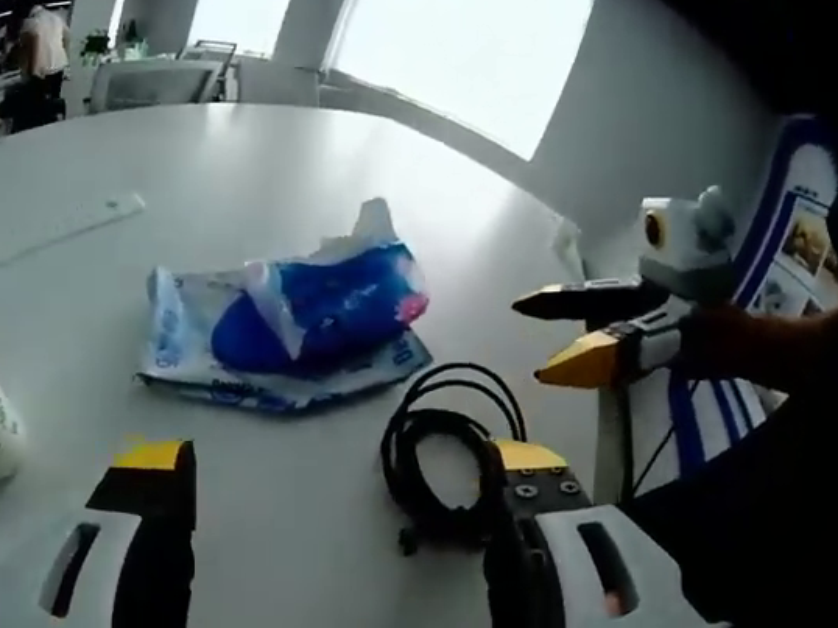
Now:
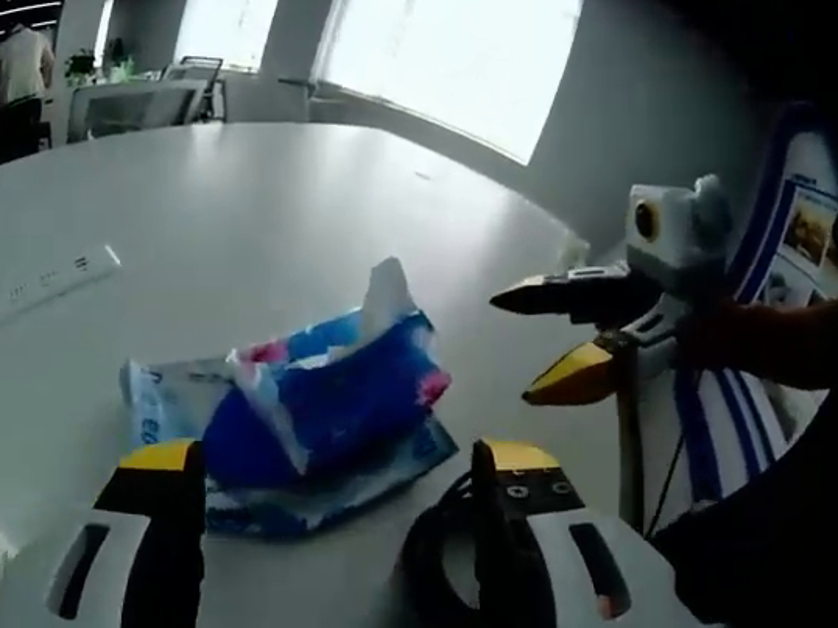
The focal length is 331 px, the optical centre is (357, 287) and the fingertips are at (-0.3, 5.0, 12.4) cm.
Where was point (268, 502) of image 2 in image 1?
[264, 383]
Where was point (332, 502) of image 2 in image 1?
[320, 387]
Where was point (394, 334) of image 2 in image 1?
[377, 256]
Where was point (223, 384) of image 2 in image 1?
[235, 291]
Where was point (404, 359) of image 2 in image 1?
[385, 279]
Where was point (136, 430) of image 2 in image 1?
[157, 319]
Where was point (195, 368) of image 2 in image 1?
[212, 278]
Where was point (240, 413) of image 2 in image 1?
[247, 312]
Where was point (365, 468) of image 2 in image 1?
[349, 364]
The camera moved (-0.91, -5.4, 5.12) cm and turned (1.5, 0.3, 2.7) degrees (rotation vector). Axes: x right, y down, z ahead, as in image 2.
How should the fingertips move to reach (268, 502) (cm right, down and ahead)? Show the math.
Match in image 1: (264, 383)
Lens distortion: too large to triangulate
Depth: about 16.1 cm
Right of the camera: about -5.2 cm
Down from the camera: about 12.8 cm
Offset = (right, down, depth) - fingertips = (-5.2, 12.8, 16.1) - (-0.3, 5.0, 12.4) = (-4.9, 7.8, 3.7) cm
Would closing now pinch that exact spot? no
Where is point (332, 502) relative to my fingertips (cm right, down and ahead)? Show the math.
Match in image 1: (320, 387)
Lens distortion: too large to triangulate
Depth: about 17.1 cm
Right of the camera: about -1.5 cm
Down from the camera: about 13.1 cm
Offset = (right, down, depth) - fingertips = (-1.5, 13.1, 17.1) - (-0.3, 5.0, 12.4) = (-1.2, 8.1, 4.7) cm
Would closing now pinch that exact spot? no
